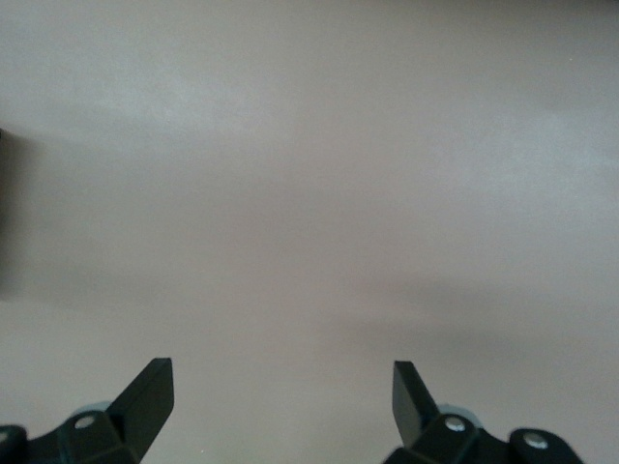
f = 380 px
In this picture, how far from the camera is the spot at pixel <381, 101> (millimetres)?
Roughly 532 millimeters.
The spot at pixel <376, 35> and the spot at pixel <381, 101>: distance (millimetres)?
About 89 millimeters.
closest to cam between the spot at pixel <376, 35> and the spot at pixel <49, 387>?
Pretty sure it's the spot at pixel <376, 35>.
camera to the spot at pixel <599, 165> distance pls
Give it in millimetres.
The spot at pixel <599, 165> sits about 545 millimeters away.
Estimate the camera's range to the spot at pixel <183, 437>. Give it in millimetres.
Maybe 610 millimeters.
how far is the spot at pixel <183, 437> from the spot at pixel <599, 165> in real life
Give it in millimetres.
My estimate is 771 millimeters.
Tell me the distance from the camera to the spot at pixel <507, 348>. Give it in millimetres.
About 586 millimeters.
